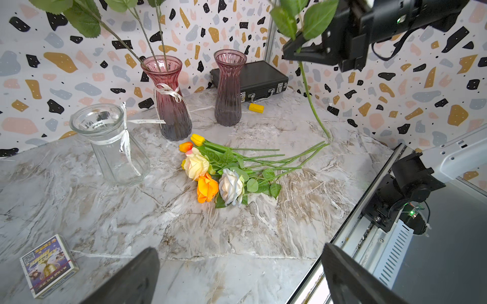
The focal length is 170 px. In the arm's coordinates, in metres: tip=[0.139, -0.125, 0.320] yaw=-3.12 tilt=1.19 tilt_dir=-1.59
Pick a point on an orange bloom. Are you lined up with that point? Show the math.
Orange bloom: at (207, 191)
Going straight down, the gripper lands at: (223, 300)
Error right in the picture ≈ -0.057 m
Error up in the picture ≈ 0.198 m
Picture right, in the arm's axes = (cos(yaw), sin(yaw)) = (cos(-3.12), sin(-3.12)) = (-1.000, -0.022)
Picture up, in the arm's axes = (-sin(yaw), cos(yaw)) = (0.022, -1.000)
Move = error right × picture right + error up × picture up = -0.057 × (-1.000, -0.022) + 0.198 × (0.022, -1.000) = (0.061, -0.197) m
New position = tip + move = (0.139, -0.125) + (0.061, -0.197) = (0.200, -0.322) m
Distance to move = √(0.061² + (-0.197)²) = 0.206 m
Lined up (within 0.02 m)? 0.206 ≥ 0.02, so no
